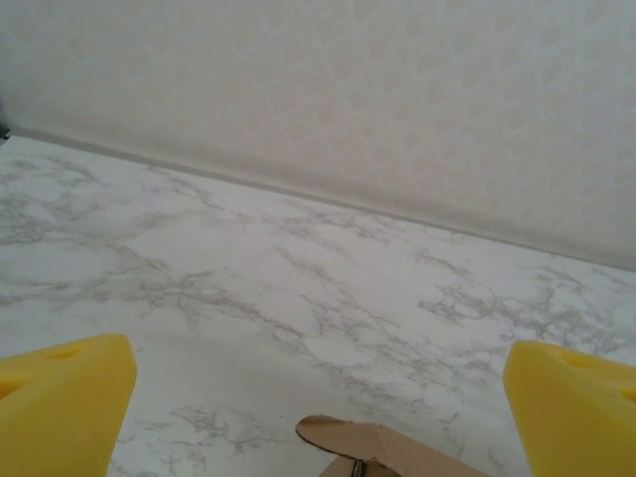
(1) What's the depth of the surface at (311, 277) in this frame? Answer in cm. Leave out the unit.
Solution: 48.2
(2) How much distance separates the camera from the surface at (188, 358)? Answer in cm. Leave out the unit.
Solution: 36.6
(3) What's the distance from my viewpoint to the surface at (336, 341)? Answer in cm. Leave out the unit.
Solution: 42.7
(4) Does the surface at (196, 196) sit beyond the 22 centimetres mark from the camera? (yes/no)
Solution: Yes.
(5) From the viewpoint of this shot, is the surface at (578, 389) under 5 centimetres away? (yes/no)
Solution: No.
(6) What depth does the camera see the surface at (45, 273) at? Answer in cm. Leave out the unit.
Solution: 38.3
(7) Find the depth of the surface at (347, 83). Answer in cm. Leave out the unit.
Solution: 50.1
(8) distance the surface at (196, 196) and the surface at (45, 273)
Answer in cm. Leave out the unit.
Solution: 20.2
